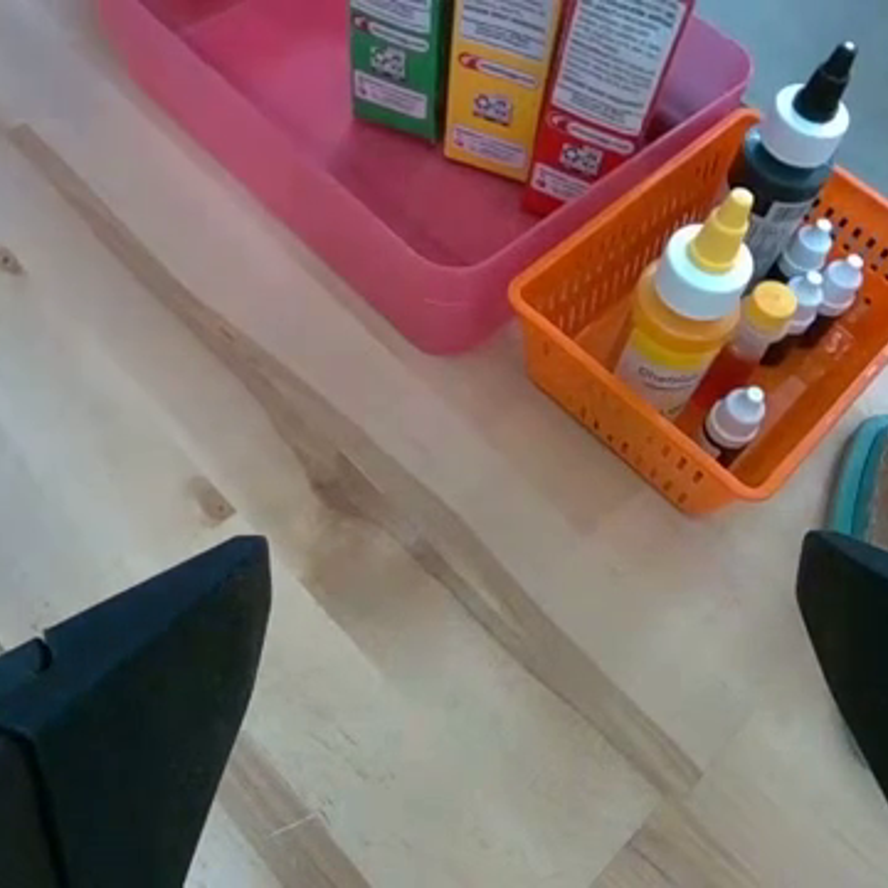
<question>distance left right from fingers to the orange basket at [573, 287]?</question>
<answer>Right: 2.5 centimeters</answer>
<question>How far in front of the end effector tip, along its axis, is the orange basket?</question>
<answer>21.4 centimeters</answer>
